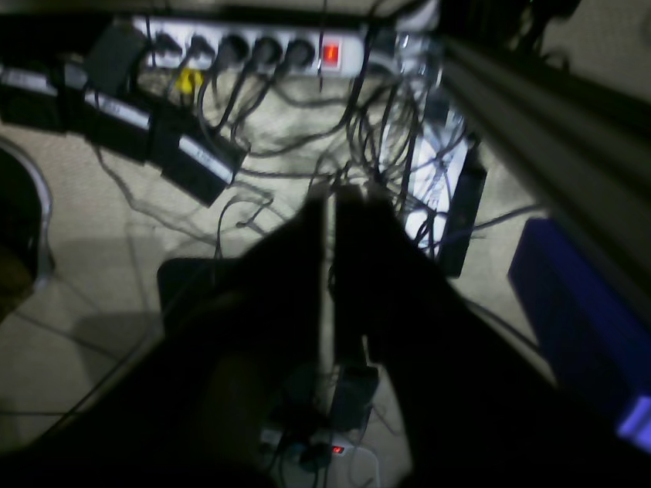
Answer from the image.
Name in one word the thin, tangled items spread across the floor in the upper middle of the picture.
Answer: Cables
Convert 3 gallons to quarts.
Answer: 12 quarts
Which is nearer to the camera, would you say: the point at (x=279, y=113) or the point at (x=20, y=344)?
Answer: The point at (x=279, y=113), it seems.
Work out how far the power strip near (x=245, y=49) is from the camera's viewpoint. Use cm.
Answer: It's roughly 51.8 cm from the lens.
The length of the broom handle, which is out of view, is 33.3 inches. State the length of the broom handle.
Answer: 33.3 inches
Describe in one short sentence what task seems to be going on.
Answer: The gripper seems to be held over a floor cluttered with electrical cables, but the exact task is unclear.
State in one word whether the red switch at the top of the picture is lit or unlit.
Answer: Lit
